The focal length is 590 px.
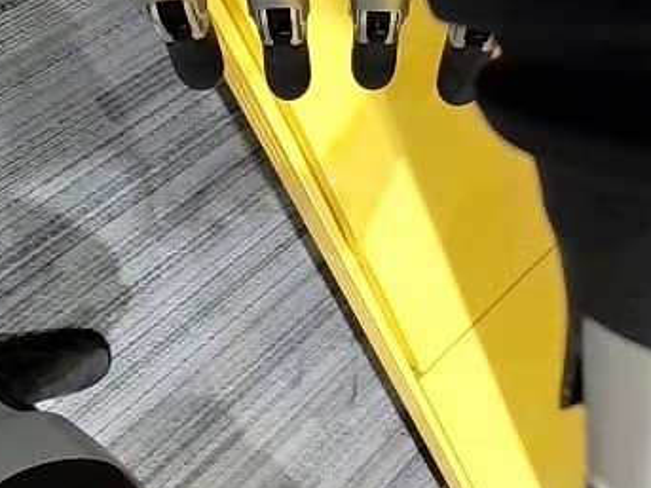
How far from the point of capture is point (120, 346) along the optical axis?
2.124 feet

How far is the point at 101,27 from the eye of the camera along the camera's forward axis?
572mm

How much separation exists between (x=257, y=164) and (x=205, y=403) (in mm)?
290

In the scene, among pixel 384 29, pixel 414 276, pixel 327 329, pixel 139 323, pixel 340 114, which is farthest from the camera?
pixel 327 329

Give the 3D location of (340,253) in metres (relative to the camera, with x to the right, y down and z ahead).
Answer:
(0.014, 0.008, 0.537)

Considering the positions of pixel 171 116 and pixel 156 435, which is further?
pixel 156 435

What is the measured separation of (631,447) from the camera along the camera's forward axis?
0.240ft

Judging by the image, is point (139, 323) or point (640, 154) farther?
point (139, 323)

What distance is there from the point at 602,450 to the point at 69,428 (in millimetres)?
394

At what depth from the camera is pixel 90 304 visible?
0.62m

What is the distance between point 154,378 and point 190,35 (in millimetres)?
581

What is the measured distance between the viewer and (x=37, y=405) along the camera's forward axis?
621 mm

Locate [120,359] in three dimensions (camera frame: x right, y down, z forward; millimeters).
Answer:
(-222, 125, 650)

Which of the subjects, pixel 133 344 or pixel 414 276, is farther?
pixel 133 344

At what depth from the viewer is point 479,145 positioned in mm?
591

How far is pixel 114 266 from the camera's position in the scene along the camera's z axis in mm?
626

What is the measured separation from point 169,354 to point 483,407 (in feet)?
1.17

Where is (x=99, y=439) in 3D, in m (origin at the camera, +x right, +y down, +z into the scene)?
(-0.246, 0.212, 0.658)

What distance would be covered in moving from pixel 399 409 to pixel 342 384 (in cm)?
12.2

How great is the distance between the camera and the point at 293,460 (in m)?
0.80

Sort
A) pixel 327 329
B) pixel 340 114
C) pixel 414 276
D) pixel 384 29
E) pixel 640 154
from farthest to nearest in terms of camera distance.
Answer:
pixel 327 329, pixel 414 276, pixel 340 114, pixel 384 29, pixel 640 154

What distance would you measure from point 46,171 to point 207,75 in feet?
1.53

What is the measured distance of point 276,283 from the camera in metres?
0.73
